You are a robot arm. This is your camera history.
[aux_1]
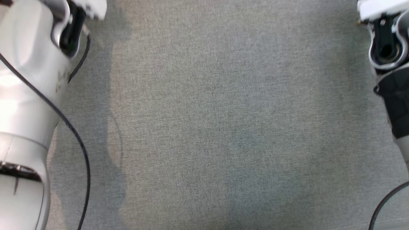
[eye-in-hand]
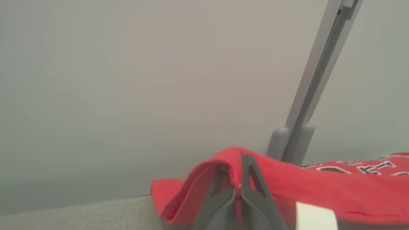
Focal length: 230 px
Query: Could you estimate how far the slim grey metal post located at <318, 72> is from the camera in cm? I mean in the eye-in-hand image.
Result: 42.9 centimeters.
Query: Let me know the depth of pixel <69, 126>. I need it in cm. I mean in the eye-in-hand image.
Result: 36.0 centimeters.
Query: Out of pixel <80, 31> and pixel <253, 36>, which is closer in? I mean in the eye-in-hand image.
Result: Pixel <80, 31>.
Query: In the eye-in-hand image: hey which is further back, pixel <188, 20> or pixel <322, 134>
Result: Pixel <322, 134>.
